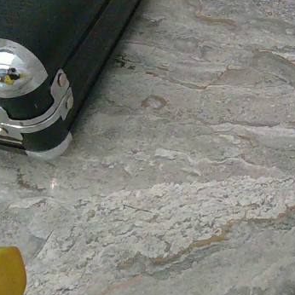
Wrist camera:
Between the black case located at (13,7) and the spot at pixel (194,94), the one lying at greater depth is the spot at pixel (194,94).
From the spot at pixel (202,201) to the black case located at (13,7) it is 4.6 inches.
Of the spot at pixel (29,117) and the spot at pixel (243,25), the shallower in depth is the spot at pixel (29,117).
The distance from the camera to the spot at pixel (83,120) is 7.6 inches.
Looking through the camera, the spot at pixel (289,191) is about 6.3 inches away.
Judging by eye, the spot at pixel (284,210) is 6.1 inches from the camera.
The estimated distance from the spot at pixel (194,94) to the spot at pixel (289,191) is 3.1 inches.
The camera sees the spot at pixel (202,201) at a depth of 6.3 inches.
